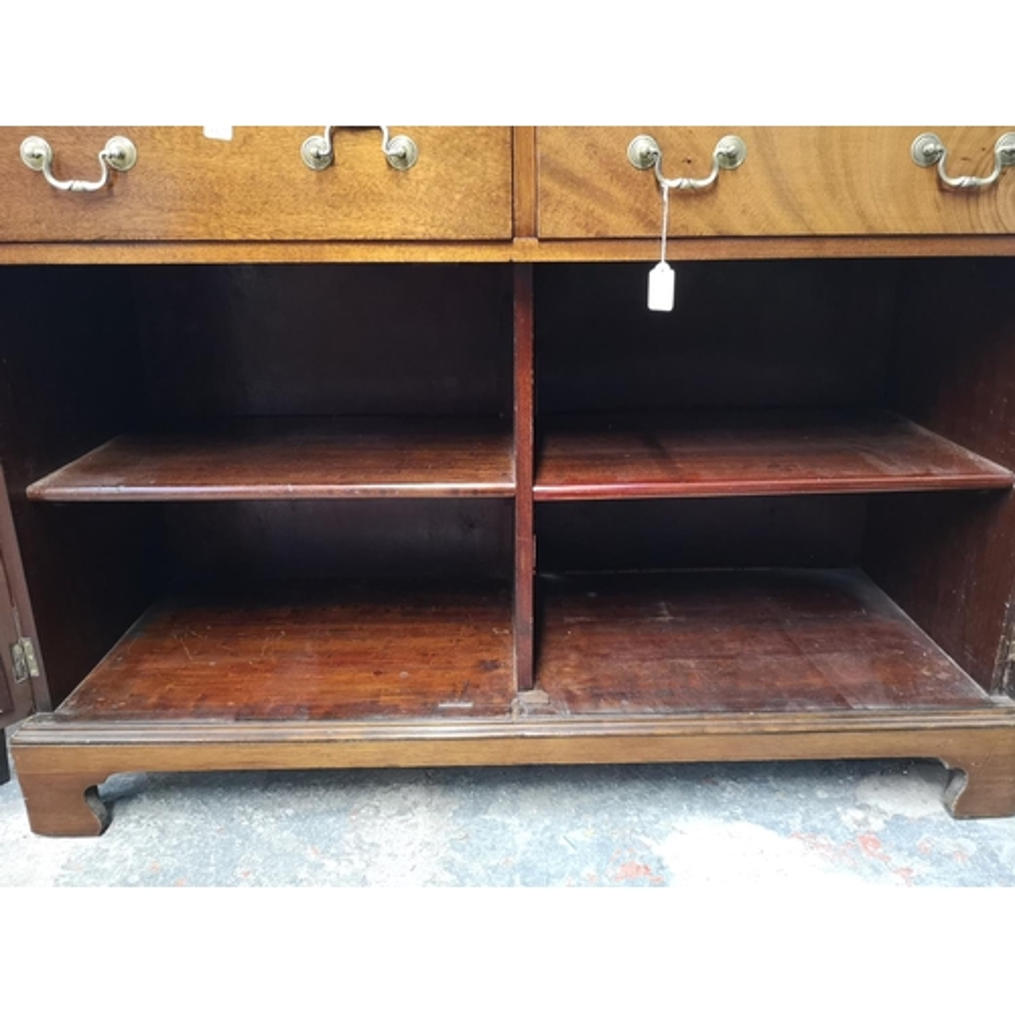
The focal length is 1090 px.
Operator: Can u tell how long the lower shelf seen at (577,650) is
Tell me briefly.
Robot: around 1000 mm
Operator: What is the true length of the wooden shelf seen at (293,461), not its size in pixels? Tell me briefly.
Robot: 515 mm end to end.
Operator: I need the actual distance from the lower shelf seen at (577,650) to the vertical divider panel seen at (522,476), not the on-screen one. Tell me briefly.
Robot: I'd say 263 mm.
Operator: Which sits further from the lens, the vertical divider panel seen at (522,476) or the lower shelf seen at (577,650)? Tell me briefly.
Robot: The farther one is the lower shelf.
Operator: Please, the length of the string on tag seen at (662,268)? Tell me briefly.
Robot: I make the string on tag seen at (662,268) about 114 mm.
Operator: What is the distance between the camera and the string on tag seen at (662,268)? Tell me briefly.
Robot: I'd say 986 mm.
Operator: The vertical divider panel seen at (522,476), length end to end? Tell me briefly.
Robot: My estimate is 415 mm.
